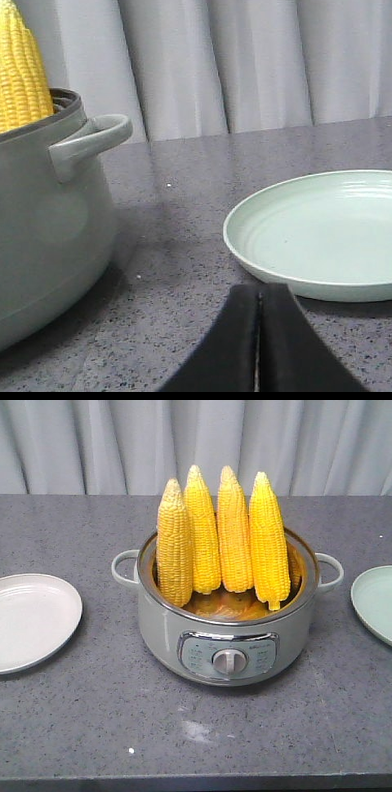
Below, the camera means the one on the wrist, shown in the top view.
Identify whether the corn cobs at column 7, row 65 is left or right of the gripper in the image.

I'd say left.

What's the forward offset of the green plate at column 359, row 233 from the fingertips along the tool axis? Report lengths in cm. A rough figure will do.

Still 27 cm.

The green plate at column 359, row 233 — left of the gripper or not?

No.

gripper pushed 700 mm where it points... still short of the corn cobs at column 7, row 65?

No.

